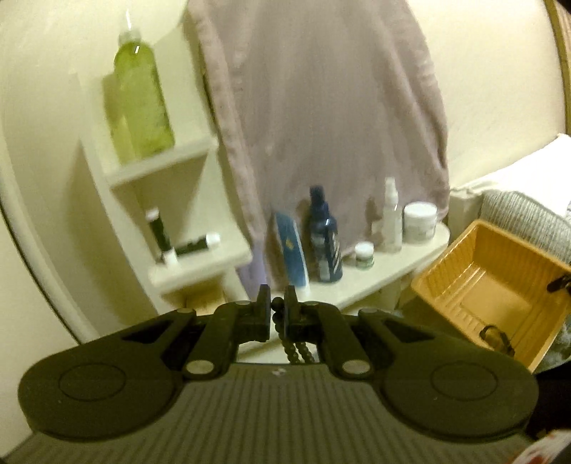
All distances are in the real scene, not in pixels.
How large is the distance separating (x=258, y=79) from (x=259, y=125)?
0.203 ft

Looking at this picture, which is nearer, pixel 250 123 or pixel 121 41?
pixel 121 41

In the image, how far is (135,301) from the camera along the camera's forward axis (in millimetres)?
357

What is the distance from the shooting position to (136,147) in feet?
0.82

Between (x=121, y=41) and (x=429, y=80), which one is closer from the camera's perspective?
(x=121, y=41)

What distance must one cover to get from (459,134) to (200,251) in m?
0.64

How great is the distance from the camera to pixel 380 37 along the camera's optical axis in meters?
0.33

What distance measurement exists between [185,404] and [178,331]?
0.03m

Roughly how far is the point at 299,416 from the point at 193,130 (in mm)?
330

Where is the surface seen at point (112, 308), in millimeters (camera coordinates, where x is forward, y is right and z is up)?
(342, -261, -129)

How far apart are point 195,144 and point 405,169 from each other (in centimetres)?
36.2

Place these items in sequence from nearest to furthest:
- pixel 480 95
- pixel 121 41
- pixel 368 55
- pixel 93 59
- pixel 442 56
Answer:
pixel 121 41
pixel 93 59
pixel 368 55
pixel 442 56
pixel 480 95

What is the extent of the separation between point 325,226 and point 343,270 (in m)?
0.10

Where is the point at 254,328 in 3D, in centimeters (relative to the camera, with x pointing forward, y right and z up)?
(9.2, -0.9, -3.7)

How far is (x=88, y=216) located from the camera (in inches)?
11.56

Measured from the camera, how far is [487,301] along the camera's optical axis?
13.75 inches

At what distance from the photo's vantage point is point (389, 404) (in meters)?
0.04

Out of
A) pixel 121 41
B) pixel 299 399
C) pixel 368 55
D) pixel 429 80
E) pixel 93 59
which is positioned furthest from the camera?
pixel 429 80

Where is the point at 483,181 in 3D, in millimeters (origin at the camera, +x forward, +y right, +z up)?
(493, 491, 108)

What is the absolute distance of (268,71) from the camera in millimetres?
301

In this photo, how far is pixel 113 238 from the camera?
1.037ft

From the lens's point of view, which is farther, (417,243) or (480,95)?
(480,95)

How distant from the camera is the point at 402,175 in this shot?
16.98 inches
